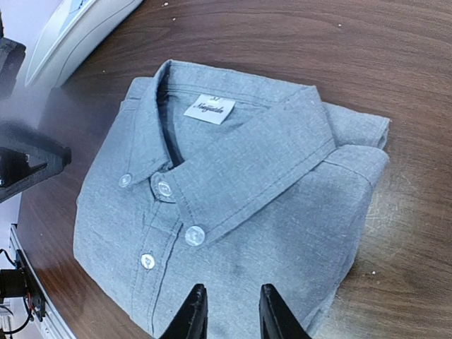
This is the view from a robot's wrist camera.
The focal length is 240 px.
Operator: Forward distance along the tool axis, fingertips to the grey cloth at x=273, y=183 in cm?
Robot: ~5.4 cm
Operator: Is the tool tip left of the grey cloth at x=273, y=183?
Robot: yes
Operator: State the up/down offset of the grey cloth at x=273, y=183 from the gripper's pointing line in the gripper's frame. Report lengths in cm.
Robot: up 2.6 cm
